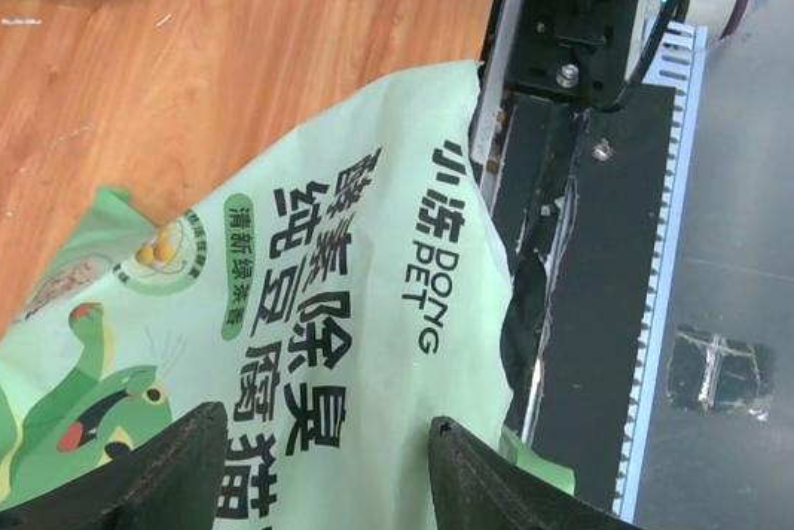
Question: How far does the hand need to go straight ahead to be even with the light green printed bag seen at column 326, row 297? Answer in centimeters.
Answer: about 4.1 centimeters

